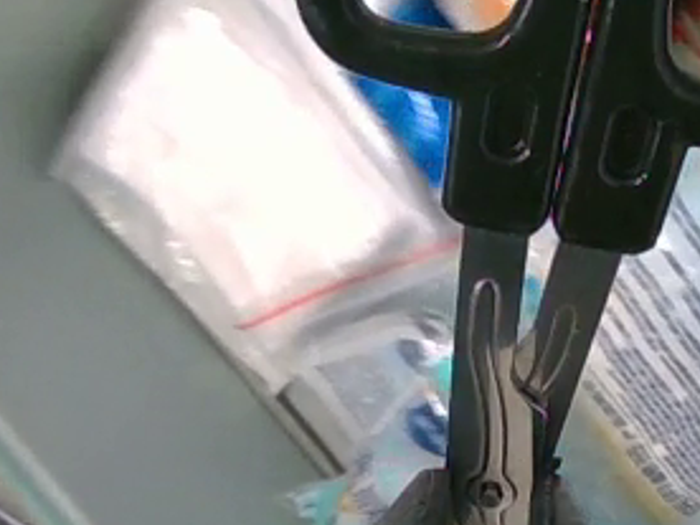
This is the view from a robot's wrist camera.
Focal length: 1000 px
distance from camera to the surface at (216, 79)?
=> 25.6 cm
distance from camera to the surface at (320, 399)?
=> 29.4 cm
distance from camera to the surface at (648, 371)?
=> 21.5 cm
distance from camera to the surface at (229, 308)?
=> 28.8 cm
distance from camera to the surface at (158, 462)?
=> 27.8 cm
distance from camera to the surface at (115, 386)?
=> 28.4 cm
